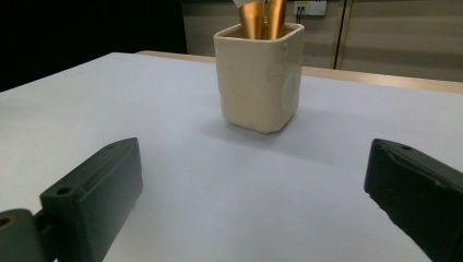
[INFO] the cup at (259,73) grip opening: 4 inches
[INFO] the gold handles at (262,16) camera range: 11 inches
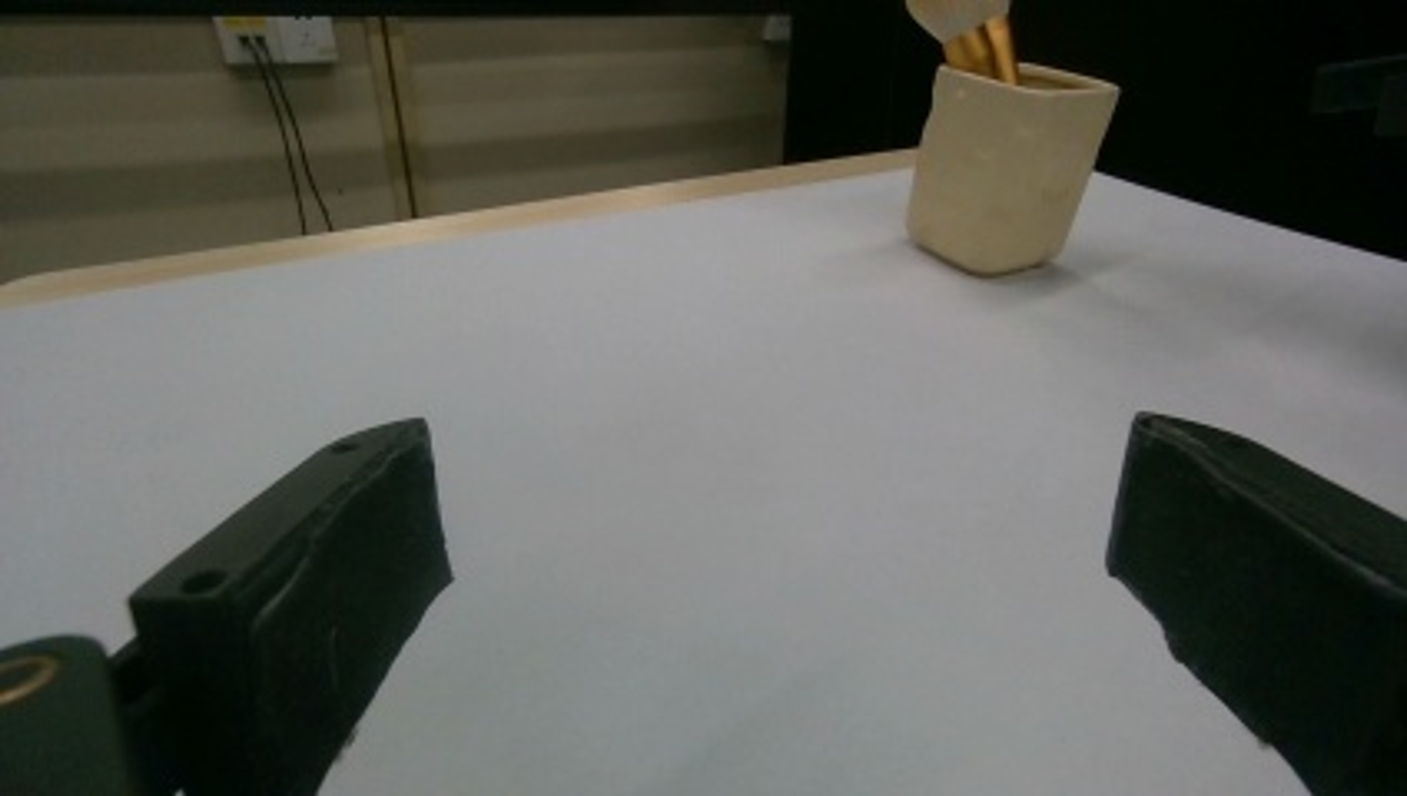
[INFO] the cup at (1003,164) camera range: 16 inches
